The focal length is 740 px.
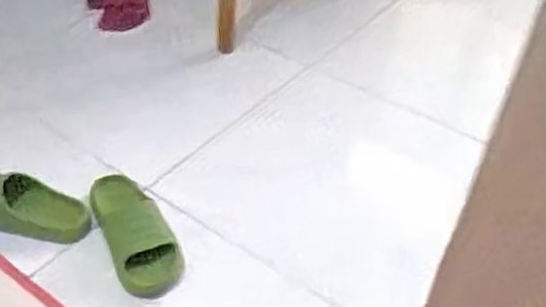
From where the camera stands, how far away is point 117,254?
1.12m

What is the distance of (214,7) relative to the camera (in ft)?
5.22

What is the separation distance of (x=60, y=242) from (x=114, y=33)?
618 millimetres

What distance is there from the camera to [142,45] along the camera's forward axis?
1613 mm

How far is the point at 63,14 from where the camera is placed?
1.57 metres

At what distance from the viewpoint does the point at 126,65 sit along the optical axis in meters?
1.65

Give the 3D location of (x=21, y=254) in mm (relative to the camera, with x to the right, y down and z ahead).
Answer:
(-397, 158, 1129)

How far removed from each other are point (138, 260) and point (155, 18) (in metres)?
0.68

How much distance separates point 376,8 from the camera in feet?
6.18

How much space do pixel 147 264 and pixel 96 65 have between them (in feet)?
2.35

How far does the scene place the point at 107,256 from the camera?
112.2 cm

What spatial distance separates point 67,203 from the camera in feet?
3.75

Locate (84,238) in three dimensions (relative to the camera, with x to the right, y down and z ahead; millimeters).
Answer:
(-292, 130, 1122)

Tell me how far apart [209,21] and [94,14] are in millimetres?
244

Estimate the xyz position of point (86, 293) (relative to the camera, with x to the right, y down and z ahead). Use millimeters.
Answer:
(-293, 219, 1132)

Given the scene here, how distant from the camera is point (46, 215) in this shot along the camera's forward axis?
113.8 centimetres

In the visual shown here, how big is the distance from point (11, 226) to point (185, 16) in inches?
26.82
